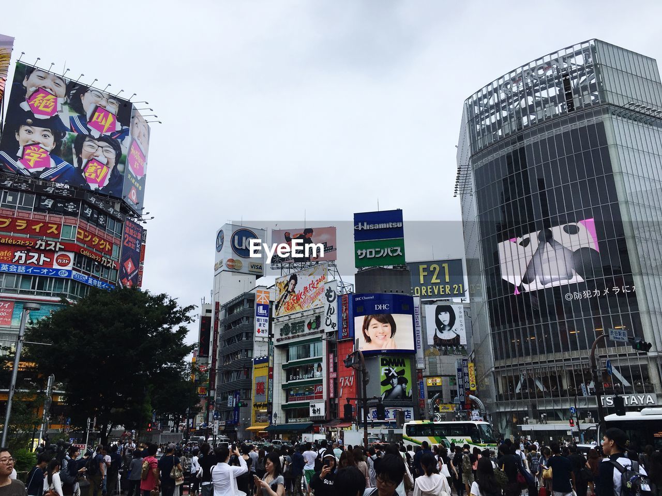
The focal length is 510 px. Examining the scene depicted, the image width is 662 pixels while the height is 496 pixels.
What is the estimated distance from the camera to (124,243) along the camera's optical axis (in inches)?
2544

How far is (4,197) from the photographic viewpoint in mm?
57750

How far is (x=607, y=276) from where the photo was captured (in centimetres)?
5553

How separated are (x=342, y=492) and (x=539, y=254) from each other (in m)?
60.2

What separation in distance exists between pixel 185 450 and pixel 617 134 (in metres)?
55.8

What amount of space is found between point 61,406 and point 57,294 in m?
12.4

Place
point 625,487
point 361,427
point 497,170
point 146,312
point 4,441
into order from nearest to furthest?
point 625,487, point 4,441, point 146,312, point 361,427, point 497,170

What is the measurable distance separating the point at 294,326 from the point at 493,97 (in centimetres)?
4169

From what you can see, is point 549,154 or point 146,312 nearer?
point 146,312

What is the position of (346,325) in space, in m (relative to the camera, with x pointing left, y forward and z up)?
(-2.01, 65.31, -9.94)

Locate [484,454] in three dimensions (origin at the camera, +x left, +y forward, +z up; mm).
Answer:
(-3423, 11383, -4597)

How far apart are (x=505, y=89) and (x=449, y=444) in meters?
50.3

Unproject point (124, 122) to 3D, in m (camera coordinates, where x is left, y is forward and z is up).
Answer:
(27.26, 67.50, 16.55)

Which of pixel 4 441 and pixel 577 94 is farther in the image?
pixel 577 94

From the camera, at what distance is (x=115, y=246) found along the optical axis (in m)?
64.2

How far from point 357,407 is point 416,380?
8.27 m

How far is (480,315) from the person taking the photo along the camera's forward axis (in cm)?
7050

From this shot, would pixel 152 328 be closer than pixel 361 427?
Yes

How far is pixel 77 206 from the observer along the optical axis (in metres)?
60.0

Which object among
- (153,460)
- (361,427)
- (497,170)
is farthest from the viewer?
(497,170)

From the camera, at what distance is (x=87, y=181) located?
202ft

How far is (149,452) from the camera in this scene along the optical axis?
1433cm

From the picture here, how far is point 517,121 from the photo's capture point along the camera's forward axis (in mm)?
65312
